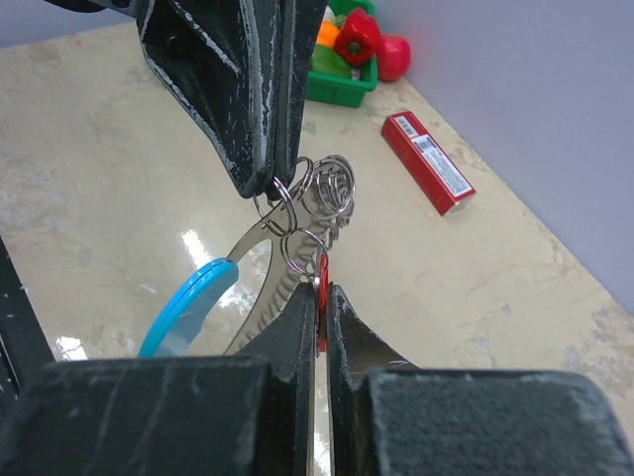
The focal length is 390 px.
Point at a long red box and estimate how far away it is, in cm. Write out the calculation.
Location: (423, 158)
Edge pixels: (409, 172), (441, 148)
Apparent size = sqrt((441 - 409)^2 + (172 - 148)^2) = 40 px
Actual size ≈ 6.2 cm
Distance from the camera = focal length * actual size / apparent size = 390 * 6.2 / 40 = 60.5 cm
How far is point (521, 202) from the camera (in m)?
0.667
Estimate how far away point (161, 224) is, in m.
0.523
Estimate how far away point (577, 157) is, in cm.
56.8
